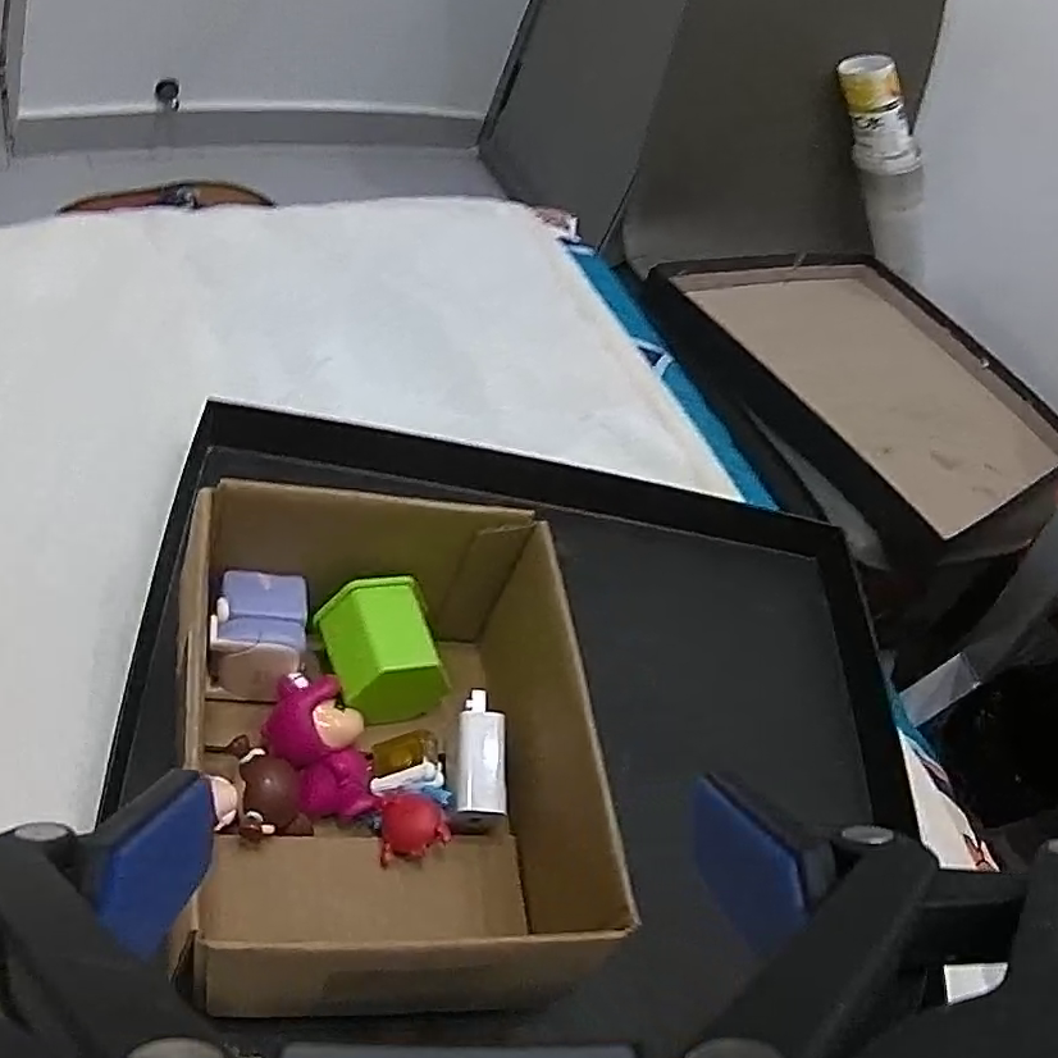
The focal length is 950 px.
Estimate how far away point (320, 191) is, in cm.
156.5
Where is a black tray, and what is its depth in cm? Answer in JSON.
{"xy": [724, 628], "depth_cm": 54.9}
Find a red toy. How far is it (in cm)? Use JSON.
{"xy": [410, 830], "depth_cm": 38.4}
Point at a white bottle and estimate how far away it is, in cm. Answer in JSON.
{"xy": [483, 762], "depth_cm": 39.3}
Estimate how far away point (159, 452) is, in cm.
51.7
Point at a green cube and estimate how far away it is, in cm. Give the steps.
Position in the image: (381, 647)
Edges: (357, 579), (402, 723)
Size in the image = √((402 - 357)² + (723 - 579)²) = 151 px
Actual size ≈ 6.8 cm
Distance = focal length · actual size / size in the image = 950 · 6.8 / 151 = 42.8 cm
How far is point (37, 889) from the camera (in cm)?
8.2
